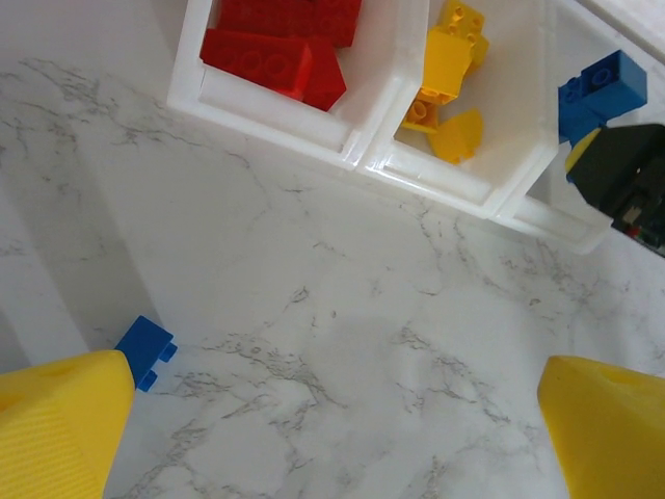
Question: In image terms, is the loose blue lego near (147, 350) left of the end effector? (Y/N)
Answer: Y

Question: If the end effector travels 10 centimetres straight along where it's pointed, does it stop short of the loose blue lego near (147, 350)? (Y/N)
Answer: N

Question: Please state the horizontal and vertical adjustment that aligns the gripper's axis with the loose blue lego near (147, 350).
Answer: left: 9.0 centimetres / down: 6.4 centimetres

